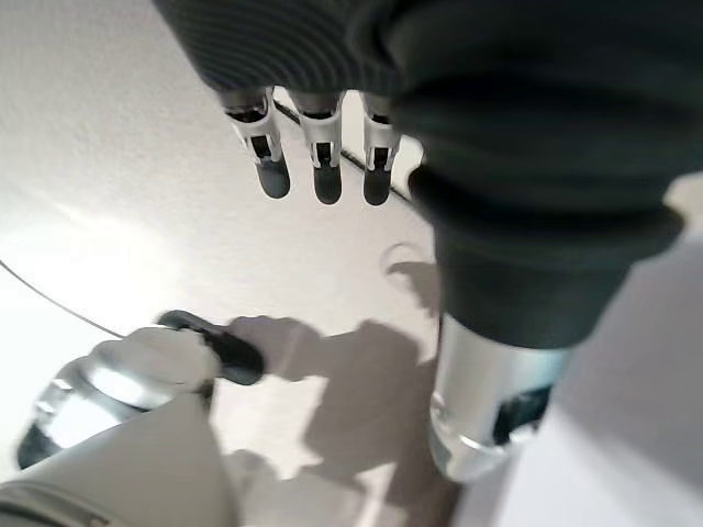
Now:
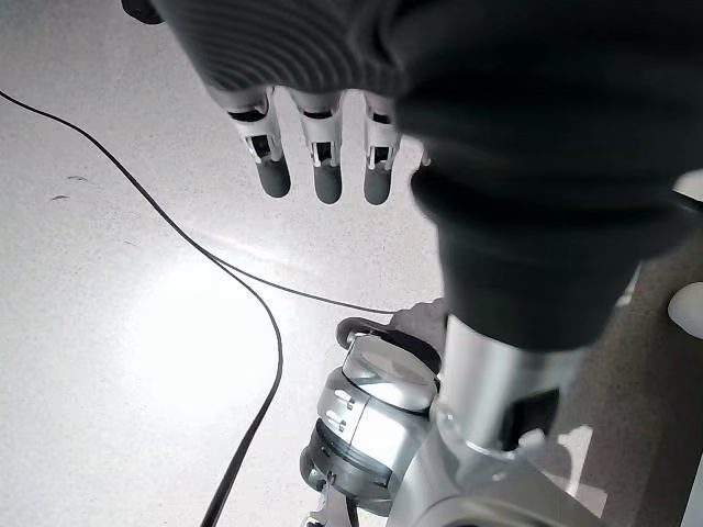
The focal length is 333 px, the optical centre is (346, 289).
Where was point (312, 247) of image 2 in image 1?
[140, 216]
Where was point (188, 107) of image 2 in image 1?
[30, 26]
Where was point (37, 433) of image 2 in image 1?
out of view
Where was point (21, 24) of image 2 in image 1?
out of view
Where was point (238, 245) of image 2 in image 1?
[46, 190]
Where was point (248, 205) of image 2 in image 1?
[72, 151]
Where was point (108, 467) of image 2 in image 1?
out of view
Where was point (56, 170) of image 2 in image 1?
out of view
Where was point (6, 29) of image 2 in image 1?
out of view
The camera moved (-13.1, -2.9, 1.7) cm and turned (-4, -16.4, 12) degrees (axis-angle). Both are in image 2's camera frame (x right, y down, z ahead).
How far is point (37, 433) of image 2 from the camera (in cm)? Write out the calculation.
In image 1: out of view, so can't triangulate
Depth: about 65.0 cm
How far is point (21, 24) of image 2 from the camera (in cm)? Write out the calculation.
In image 1: out of view, so can't triangulate
Depth: about 68.7 cm
